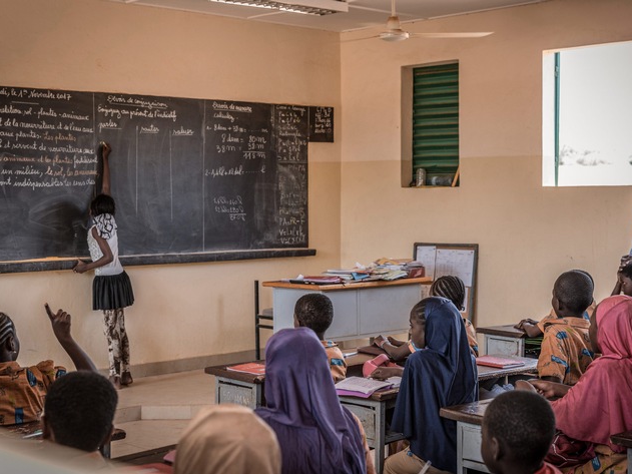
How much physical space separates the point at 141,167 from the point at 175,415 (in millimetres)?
2044

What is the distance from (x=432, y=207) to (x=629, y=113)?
1.85m

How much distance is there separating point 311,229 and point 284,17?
1975mm

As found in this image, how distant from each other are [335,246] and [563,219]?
2409mm

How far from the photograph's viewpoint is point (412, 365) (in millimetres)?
3929

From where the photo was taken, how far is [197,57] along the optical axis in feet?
25.8

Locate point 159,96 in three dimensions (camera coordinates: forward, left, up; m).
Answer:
(7.60, 1.27, 1.14)

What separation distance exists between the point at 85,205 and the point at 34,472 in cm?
643

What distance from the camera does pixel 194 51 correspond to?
7.83 m

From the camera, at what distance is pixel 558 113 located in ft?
24.9

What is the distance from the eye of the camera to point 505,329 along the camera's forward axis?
5801 mm

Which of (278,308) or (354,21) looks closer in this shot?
(278,308)

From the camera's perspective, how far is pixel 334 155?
8.94m

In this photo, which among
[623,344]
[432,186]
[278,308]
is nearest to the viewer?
[623,344]

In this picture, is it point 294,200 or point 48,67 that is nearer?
point 48,67

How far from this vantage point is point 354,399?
13.7 ft

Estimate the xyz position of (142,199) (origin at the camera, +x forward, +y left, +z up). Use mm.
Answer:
(7498, 1390, 297)

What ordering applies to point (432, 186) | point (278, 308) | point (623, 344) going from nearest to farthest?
point (623, 344), point (278, 308), point (432, 186)

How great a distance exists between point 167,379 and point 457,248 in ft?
8.85

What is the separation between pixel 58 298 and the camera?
7010 mm

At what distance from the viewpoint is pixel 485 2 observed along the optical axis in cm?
753

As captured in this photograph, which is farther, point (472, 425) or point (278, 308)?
point (278, 308)

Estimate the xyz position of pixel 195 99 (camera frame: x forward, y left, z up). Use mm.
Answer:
(7843, 1009, 1152)
